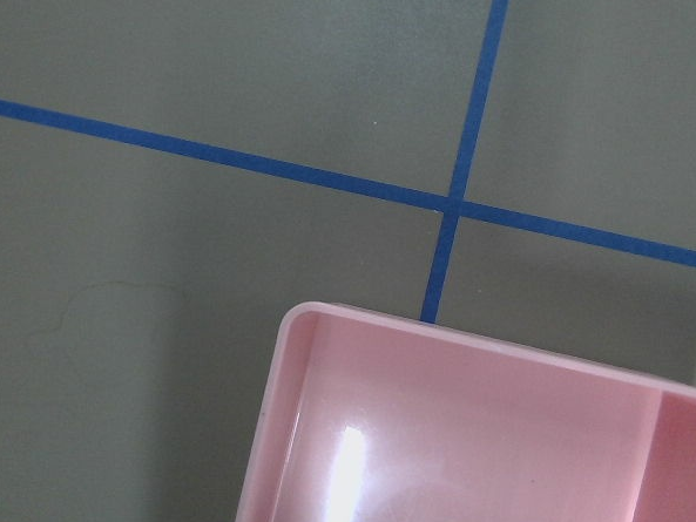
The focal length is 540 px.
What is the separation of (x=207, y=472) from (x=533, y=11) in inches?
14.11

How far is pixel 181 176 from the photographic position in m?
0.347

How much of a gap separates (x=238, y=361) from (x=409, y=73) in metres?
0.213

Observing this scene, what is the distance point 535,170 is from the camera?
1.115 ft

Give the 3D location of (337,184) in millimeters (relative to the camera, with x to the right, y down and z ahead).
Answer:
(-7, -49, 344)

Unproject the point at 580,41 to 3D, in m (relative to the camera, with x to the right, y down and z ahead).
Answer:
(0.146, -0.138, 0.337)

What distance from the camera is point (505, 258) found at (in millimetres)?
341

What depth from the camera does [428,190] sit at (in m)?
0.342

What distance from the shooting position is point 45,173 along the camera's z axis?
0.349 m

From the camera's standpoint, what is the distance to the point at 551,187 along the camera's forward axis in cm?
34.0

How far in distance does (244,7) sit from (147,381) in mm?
247

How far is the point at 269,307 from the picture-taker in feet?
1.137

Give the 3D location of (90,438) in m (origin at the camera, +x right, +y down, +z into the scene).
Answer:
(-0.166, 0.114, 0.353)

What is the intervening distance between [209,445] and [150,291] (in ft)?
0.346

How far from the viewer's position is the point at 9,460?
0.355 meters

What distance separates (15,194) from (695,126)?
43.4 cm

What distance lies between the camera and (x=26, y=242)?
1.151 feet
